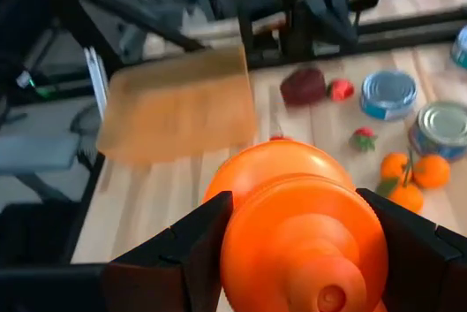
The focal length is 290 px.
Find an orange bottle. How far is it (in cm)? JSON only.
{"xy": [305, 264], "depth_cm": 6.5}
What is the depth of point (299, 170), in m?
0.114
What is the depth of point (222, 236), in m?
0.088
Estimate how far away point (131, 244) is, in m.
0.420
